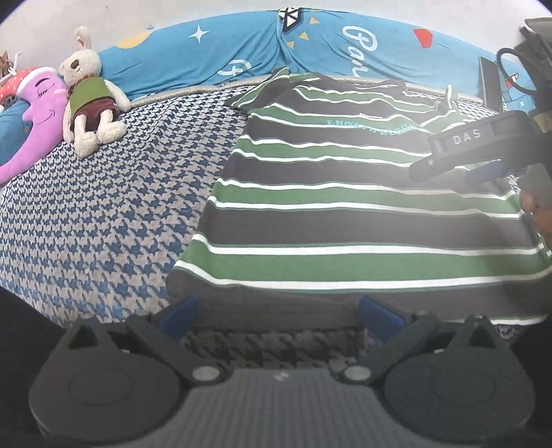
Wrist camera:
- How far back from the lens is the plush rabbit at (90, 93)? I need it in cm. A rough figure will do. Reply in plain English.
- Around 37 cm.
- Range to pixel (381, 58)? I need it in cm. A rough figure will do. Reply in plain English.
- It's 46 cm away.
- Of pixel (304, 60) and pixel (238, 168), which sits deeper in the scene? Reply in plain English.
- The farther one is pixel (304, 60).
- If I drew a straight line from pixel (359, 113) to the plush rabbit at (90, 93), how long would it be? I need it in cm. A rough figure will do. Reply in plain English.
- 55 cm
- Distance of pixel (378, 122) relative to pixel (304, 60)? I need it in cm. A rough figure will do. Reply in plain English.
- It's about 26 cm.
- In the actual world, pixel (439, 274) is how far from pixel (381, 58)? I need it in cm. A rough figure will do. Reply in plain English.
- About 53 cm, straight-line.
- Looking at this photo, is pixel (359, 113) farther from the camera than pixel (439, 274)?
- yep
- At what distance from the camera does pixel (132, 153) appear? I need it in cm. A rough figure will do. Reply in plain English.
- I'd say 35 cm.
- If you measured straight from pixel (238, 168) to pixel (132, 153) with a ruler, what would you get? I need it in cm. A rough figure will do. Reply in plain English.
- Approximately 21 cm.
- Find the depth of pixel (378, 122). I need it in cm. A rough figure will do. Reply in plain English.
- 36 cm from the camera.
